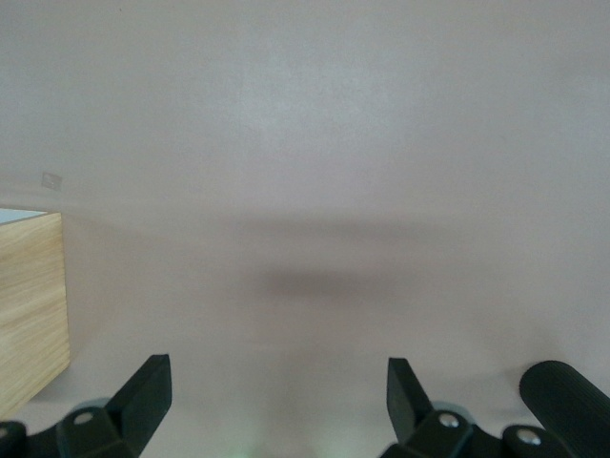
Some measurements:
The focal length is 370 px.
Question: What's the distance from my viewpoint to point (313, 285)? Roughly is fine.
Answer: Roughly 56 centimeters from the viewpoint.

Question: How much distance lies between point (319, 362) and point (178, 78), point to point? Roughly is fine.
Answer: Around 47 centimeters.

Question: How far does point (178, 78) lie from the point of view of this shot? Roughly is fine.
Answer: Looks like 51 centimeters.

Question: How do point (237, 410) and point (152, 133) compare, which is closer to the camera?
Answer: Point (152, 133) sits closer.

